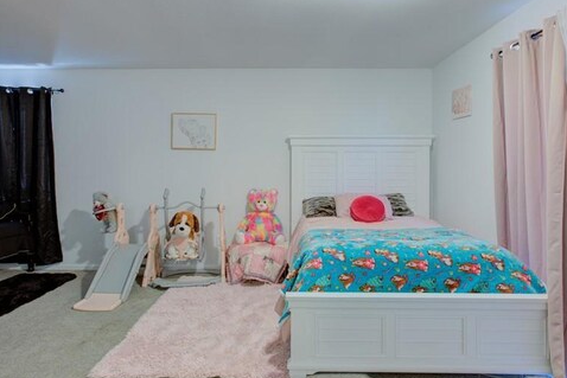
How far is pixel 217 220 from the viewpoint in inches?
156

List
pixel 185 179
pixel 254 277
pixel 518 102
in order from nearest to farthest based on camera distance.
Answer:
1. pixel 518 102
2. pixel 254 277
3. pixel 185 179

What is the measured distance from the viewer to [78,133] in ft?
12.7

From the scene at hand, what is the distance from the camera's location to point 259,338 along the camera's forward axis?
91.3 inches

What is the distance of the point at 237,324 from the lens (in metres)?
2.54

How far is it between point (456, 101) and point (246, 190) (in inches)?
89.1

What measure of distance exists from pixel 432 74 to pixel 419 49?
0.75 meters

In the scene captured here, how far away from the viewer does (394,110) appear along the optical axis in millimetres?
3889

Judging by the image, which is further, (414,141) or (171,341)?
(414,141)

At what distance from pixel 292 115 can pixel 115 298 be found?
2.42 meters

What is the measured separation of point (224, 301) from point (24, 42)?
272 centimetres

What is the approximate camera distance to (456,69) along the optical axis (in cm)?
329

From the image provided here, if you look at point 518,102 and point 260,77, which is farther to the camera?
point 260,77

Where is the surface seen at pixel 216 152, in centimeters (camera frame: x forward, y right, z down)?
(393, -74, -41)

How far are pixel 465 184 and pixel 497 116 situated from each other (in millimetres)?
890

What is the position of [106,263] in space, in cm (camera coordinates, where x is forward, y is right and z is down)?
(318, -155, 65)

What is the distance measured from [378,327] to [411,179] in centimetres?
229

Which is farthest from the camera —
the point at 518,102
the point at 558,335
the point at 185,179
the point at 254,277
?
the point at 185,179

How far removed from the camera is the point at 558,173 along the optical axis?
1785 mm

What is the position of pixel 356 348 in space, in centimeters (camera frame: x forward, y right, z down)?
(187, 37, 81)

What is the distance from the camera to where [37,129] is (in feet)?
12.2

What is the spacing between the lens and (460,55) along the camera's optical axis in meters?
3.20

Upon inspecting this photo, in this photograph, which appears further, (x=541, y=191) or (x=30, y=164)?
(x=30, y=164)
